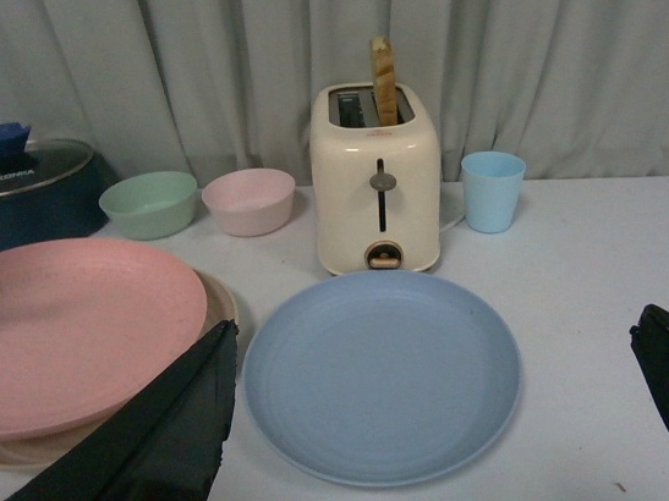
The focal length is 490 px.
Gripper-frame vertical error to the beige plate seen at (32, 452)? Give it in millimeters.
257 millimetres down
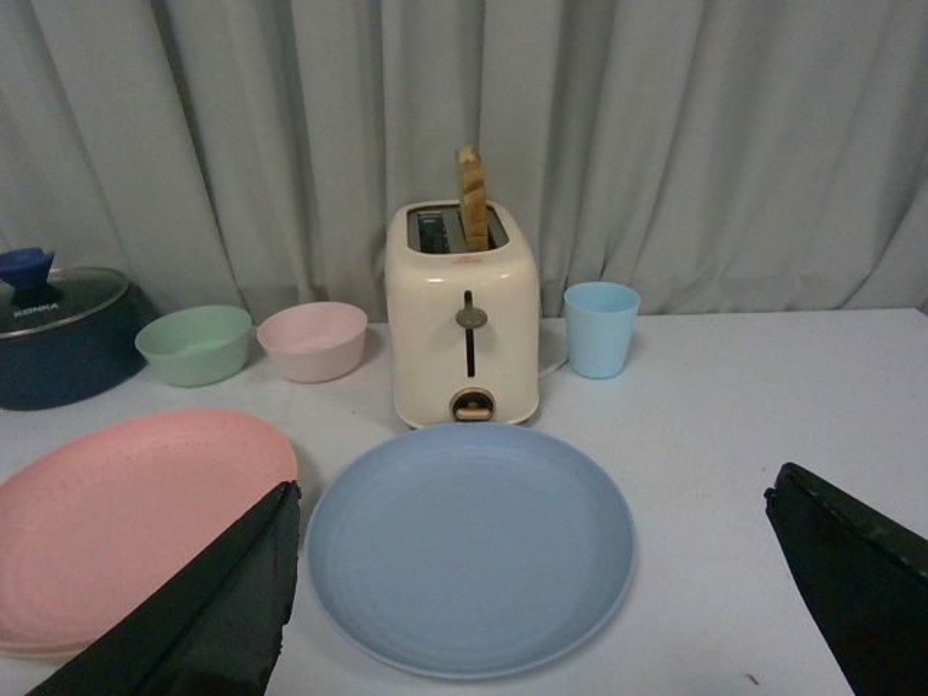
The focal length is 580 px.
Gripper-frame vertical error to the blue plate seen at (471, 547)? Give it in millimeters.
255 millimetres down
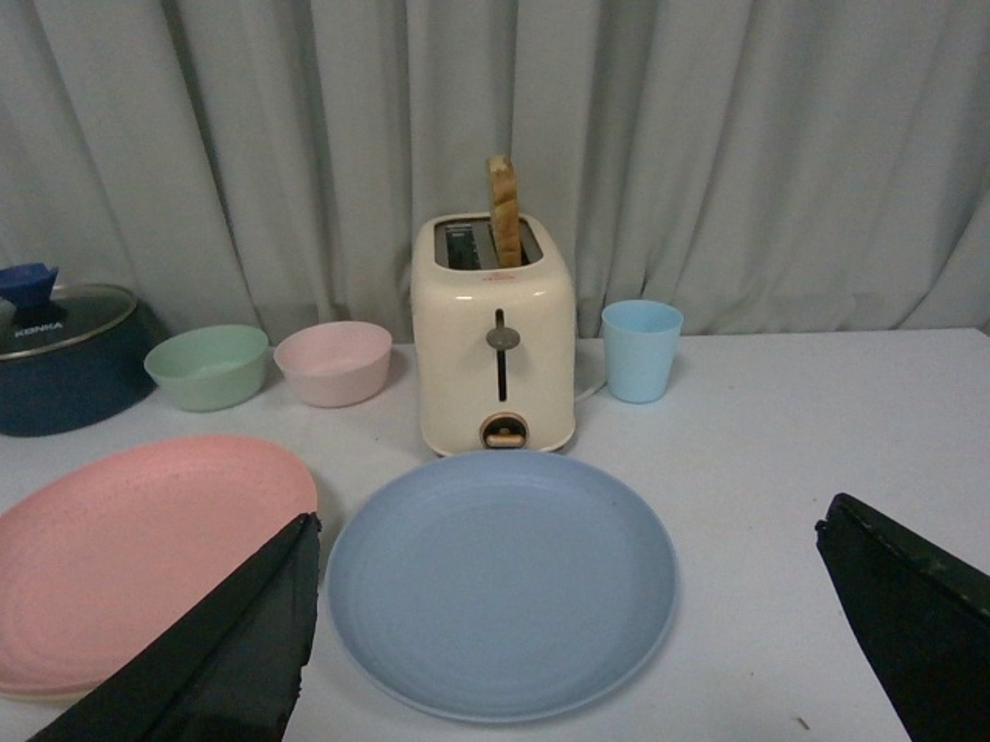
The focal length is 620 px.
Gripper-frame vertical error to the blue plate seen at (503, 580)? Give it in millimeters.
255 millimetres down
